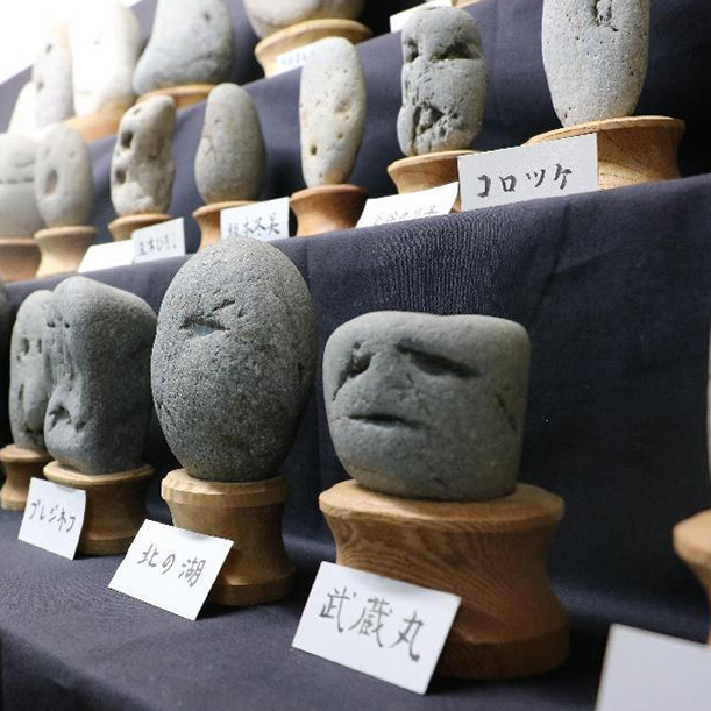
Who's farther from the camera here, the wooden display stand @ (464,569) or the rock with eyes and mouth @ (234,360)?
the rock with eyes and mouth
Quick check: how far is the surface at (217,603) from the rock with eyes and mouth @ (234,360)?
16.6 cm
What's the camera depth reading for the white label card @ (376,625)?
71.5 cm
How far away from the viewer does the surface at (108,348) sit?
96.5 cm
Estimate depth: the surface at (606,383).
79.0 cm
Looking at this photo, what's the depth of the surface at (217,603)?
83.5 cm
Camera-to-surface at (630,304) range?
77.5 cm
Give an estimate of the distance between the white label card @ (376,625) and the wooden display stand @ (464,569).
6.2 cm
